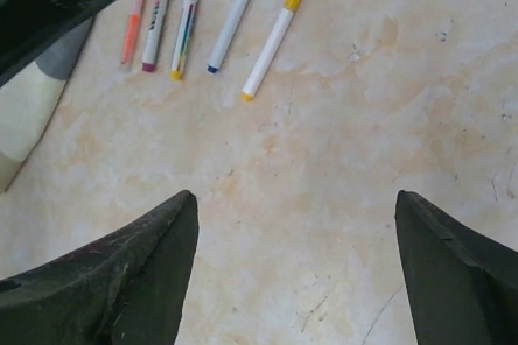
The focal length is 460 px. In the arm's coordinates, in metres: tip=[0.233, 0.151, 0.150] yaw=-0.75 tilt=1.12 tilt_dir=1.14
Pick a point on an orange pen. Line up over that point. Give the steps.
Orange pen: pixel (132, 30)
Where the gripper would land: (431, 203)
Offset right in the image ≈ -0.263 m
Offset up in the image ≈ 0.154 m
Image right, in the arm's axes = (cos(yaw), sin(yaw)) = (cos(-0.75), sin(-0.75)) = (0.732, -0.682)
Image up, in the arm's axes = (-sin(yaw), cos(yaw)) = (0.682, 0.732)
Move = offset right × image right + offset up × image up = -0.263 × (0.732, -0.682) + 0.154 × (0.682, 0.732) = (-0.087, 0.292) m
New position = tip + move = (0.233, 0.151) + (-0.087, 0.292) = (0.146, 0.443) m
Distance to move = √((-0.087)² + 0.292²) = 0.305 m
Lined up already (within 0.02 m)? 0.305 ≥ 0.02, so no
